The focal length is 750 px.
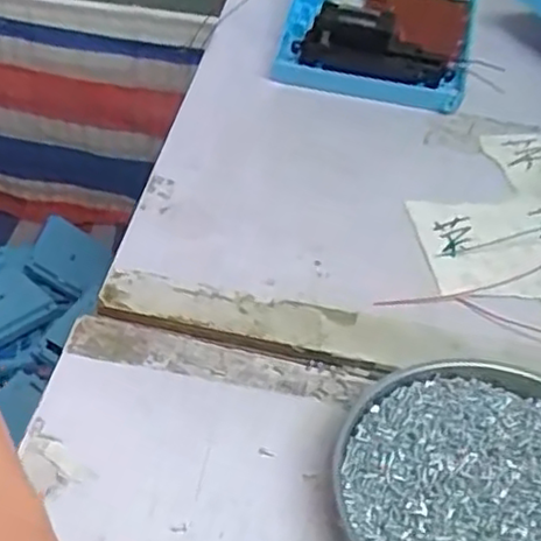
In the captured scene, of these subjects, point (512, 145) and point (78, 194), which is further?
point (78, 194)

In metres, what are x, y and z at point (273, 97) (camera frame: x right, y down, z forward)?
(0.000, -0.121, 0.550)

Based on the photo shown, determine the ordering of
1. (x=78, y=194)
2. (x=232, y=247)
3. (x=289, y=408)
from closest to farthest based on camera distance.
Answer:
(x=289, y=408), (x=232, y=247), (x=78, y=194)

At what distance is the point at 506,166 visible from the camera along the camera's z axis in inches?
20.35

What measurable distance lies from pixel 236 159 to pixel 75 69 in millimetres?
807

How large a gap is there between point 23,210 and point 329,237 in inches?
42.54

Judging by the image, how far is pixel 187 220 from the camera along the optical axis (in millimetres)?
441

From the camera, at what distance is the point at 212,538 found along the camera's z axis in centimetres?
31.0

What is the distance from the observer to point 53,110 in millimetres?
1251

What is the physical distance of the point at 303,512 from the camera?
326mm

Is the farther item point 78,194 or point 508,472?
point 78,194

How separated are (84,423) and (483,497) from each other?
18.0 cm

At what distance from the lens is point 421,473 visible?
1.105 ft

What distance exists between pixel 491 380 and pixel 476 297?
62 millimetres

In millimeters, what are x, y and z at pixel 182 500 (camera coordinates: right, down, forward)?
(-38, 101, 321)

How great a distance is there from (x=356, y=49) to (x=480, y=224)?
0.534 ft

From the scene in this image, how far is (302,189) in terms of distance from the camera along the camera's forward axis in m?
0.47

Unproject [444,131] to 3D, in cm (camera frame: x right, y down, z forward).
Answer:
(11.5, -9.2, 54.1)

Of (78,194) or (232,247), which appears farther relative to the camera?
(78,194)

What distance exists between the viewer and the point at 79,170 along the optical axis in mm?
1325

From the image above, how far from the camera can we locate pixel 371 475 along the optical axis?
1.087 ft

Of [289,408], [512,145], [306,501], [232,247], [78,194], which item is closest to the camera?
[306,501]

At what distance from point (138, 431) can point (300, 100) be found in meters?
0.29
